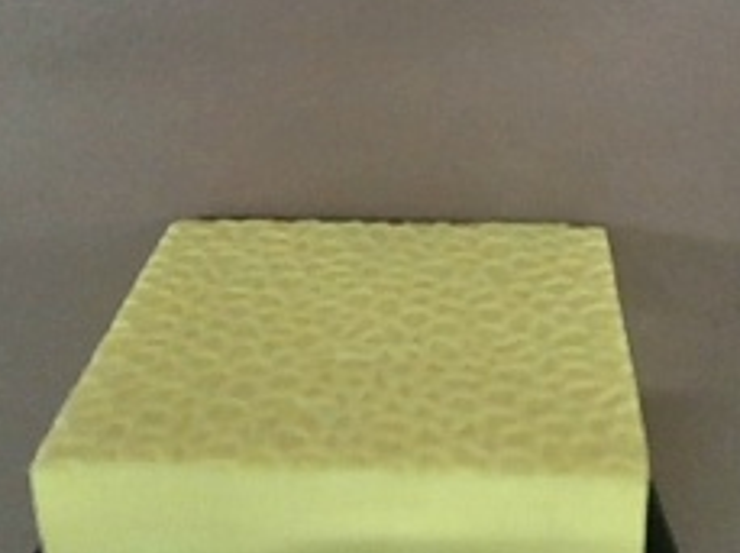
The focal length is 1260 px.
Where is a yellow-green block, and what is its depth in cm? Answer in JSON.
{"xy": [344, 473], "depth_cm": 11.5}
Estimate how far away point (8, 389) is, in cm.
18.5
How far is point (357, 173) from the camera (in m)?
0.167
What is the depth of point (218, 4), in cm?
15.8
